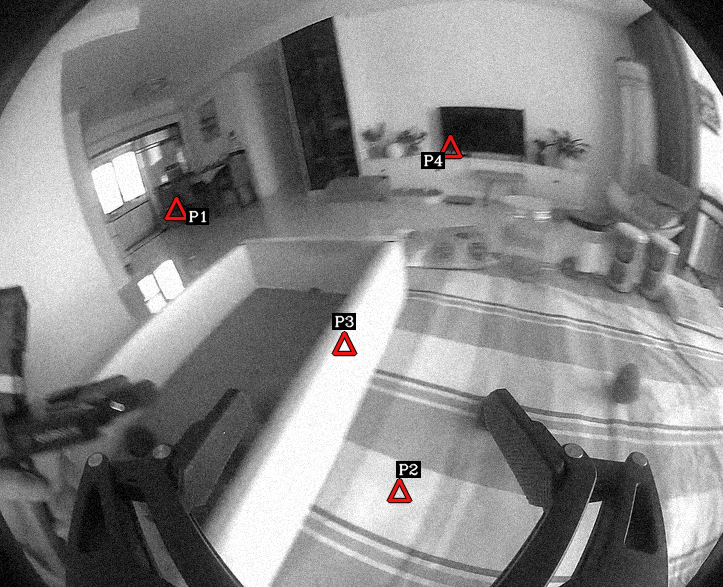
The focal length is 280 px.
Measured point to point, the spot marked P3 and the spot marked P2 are fourteen centimetres apart.
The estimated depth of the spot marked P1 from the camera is three hundred seventy-one centimetres.
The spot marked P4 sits two hundred thirty-six centimetres from the camera.
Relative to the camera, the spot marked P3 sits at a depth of twenty-five centimetres.
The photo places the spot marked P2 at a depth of twenty-one centimetres.
